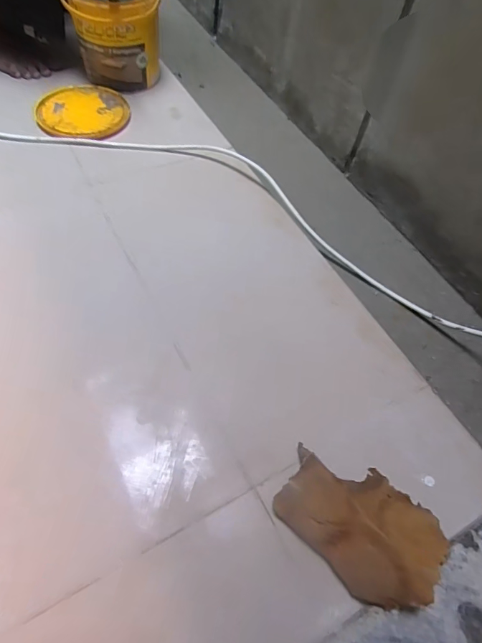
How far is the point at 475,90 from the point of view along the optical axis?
1.962 feet

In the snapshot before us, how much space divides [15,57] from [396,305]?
0.996 m

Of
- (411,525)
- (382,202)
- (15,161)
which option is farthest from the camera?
(382,202)

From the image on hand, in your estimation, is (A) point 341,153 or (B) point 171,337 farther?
(A) point 341,153

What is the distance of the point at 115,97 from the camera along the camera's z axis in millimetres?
913

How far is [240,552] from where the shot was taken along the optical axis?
483 mm

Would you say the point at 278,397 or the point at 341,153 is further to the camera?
the point at 341,153

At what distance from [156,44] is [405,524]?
1.000m

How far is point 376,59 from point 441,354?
1.706 ft

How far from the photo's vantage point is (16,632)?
0.425m

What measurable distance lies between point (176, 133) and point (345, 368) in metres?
0.605

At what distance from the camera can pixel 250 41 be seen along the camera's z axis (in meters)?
1.035

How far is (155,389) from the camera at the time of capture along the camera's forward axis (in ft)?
1.867

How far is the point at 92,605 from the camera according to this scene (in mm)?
439

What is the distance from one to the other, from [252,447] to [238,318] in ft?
0.651

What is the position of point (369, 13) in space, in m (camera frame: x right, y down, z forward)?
(0.216, -0.519, 0.703)

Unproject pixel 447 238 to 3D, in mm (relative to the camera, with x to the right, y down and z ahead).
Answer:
(358, -143, 720)

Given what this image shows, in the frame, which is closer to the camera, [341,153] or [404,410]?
[404,410]

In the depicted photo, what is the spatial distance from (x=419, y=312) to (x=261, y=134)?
51.5 cm

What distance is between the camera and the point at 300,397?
578 millimetres

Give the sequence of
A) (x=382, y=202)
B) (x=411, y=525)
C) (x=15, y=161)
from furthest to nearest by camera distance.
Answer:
(x=382, y=202) > (x=15, y=161) > (x=411, y=525)

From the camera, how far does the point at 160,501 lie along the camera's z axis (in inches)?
19.44

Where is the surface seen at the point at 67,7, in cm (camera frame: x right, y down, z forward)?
(-33.5, -60.5, 80.4)
